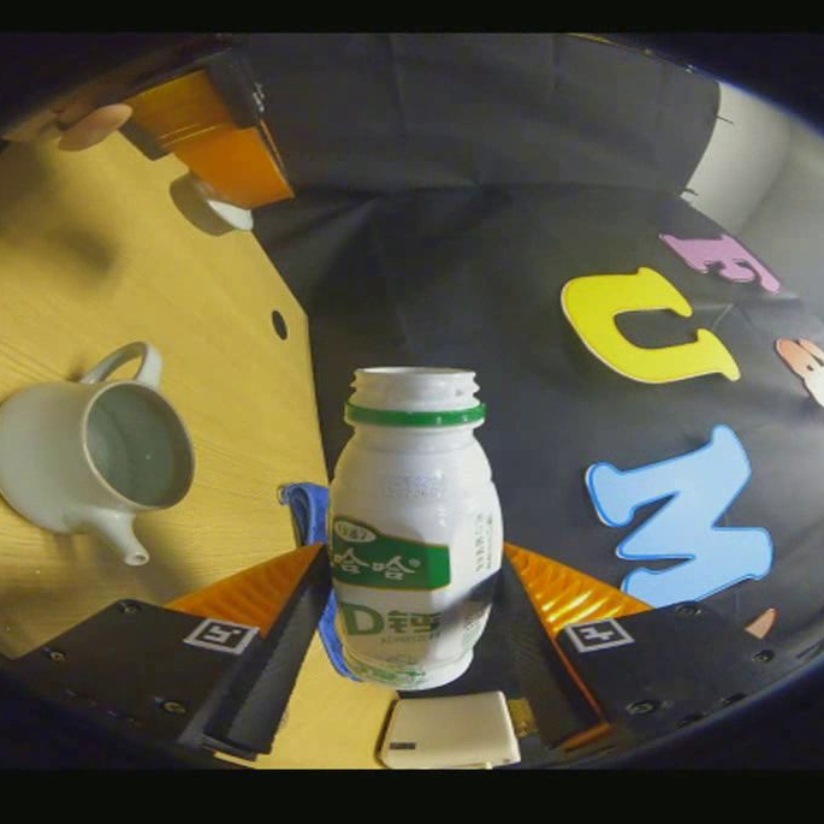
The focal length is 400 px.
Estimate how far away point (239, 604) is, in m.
0.098
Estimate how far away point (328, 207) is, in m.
0.593
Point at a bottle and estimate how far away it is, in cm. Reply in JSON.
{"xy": [413, 526], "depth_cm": 10.9}
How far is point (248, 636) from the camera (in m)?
0.076
